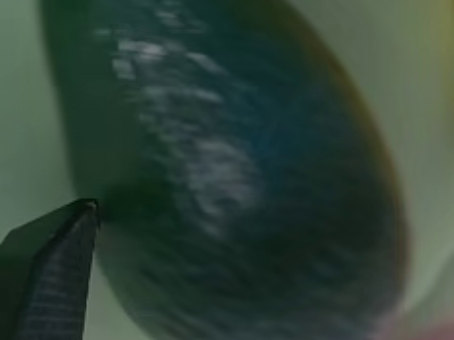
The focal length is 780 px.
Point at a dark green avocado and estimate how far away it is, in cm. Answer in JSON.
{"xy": [228, 152], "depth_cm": 12.9}
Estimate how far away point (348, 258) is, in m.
0.138
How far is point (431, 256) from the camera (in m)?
0.222
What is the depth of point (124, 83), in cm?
13.1
